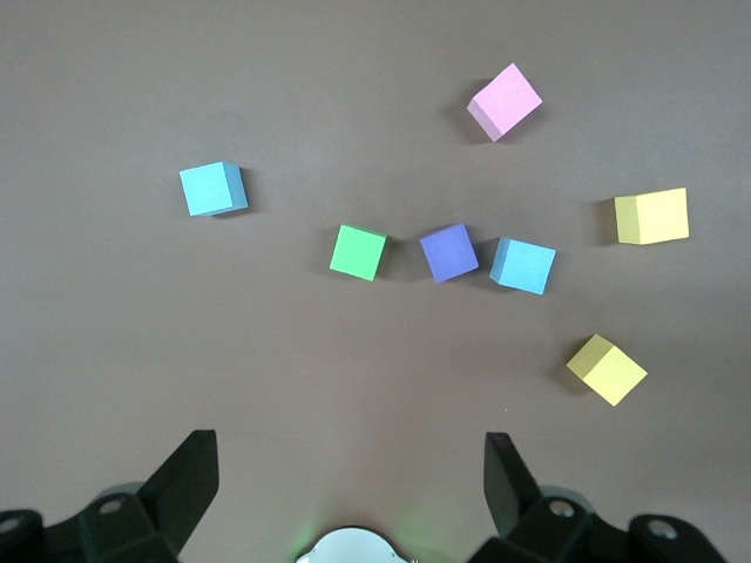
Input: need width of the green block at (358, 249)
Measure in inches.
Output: 2 in
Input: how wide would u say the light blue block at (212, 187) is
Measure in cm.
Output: 8 cm
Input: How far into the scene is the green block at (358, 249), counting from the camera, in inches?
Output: 23 in
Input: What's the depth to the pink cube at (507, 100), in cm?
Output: 56 cm
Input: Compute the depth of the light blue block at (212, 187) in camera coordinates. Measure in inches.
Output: 23 in
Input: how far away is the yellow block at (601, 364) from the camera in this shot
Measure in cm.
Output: 60 cm
